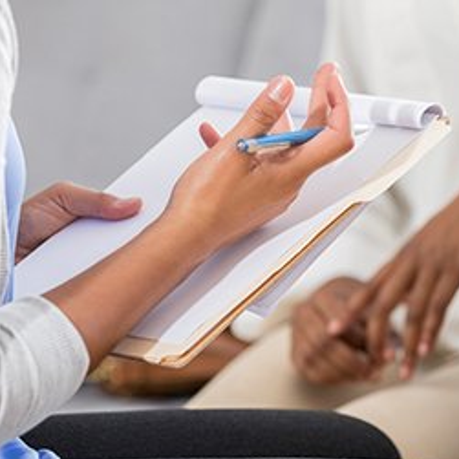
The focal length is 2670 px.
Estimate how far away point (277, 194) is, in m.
1.903
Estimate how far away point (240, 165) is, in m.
1.870
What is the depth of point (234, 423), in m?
2.170
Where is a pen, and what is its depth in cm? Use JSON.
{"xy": [282, 139], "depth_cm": 188.7}
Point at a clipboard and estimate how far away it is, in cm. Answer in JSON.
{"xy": [264, 245], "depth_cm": 192.1}
